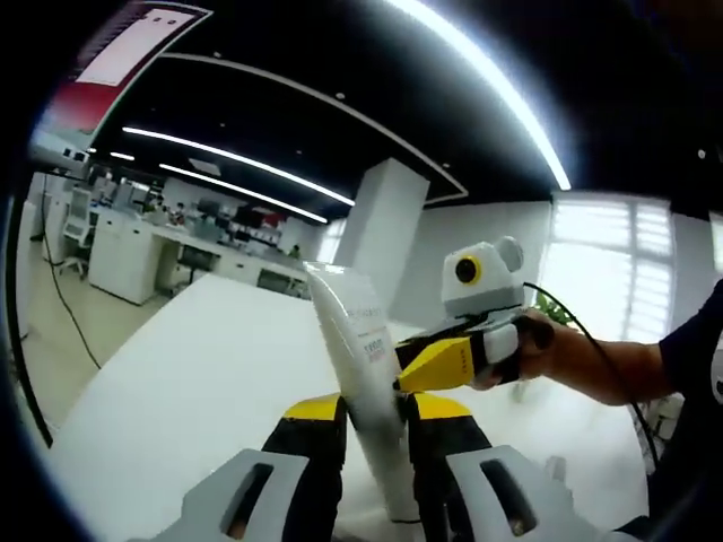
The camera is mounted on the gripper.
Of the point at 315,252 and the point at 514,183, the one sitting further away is the point at 315,252.
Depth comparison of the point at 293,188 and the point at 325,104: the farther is the point at 293,188.
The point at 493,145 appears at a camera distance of 2.11 metres.
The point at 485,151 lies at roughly 2.28 metres from the camera.
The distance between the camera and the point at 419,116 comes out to 2.10 metres.
